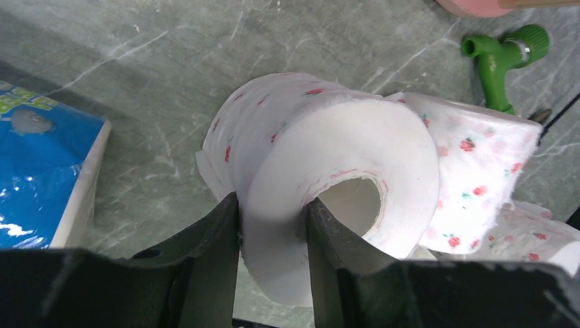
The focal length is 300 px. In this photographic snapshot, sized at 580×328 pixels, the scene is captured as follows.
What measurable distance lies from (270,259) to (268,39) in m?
0.16

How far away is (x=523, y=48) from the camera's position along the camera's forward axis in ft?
0.94

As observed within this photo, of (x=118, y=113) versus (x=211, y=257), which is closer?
(x=211, y=257)

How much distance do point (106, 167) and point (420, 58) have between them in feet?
0.94

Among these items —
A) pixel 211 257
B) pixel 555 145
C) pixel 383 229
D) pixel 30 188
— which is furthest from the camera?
pixel 555 145

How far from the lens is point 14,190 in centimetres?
10.7

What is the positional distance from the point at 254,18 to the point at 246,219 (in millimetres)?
153

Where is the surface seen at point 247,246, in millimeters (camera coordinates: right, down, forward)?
(-18, 35, 127)

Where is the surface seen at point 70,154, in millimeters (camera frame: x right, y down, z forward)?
(-90, -5, 121)

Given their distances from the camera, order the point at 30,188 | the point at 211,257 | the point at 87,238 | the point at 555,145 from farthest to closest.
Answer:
the point at 555,145 → the point at 87,238 → the point at 30,188 → the point at 211,257

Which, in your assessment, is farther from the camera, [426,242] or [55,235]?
[426,242]

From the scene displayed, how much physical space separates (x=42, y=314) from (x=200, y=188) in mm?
219

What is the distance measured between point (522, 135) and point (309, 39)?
0.561 feet

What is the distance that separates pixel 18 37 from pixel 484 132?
0.30m

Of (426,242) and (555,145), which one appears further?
(555,145)

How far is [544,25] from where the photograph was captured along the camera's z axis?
0.33 m

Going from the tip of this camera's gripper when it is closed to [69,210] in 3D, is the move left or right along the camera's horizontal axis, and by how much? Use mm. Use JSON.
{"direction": "left", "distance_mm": 82}

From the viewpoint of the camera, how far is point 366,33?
24.7cm

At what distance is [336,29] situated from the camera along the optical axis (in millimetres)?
235

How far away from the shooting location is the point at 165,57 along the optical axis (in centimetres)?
19.6

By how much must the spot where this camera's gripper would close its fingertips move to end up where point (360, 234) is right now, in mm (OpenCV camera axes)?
(43, 18, 3)

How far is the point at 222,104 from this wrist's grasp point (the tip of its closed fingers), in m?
0.11

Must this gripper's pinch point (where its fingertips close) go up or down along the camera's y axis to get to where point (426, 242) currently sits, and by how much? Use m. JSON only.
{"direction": "down", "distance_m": 0.046}

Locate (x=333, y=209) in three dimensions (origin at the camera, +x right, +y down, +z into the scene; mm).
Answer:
(24, 24, 164)

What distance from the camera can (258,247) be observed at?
128 millimetres

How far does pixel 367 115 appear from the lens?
0.415ft

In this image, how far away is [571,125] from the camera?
0.44m
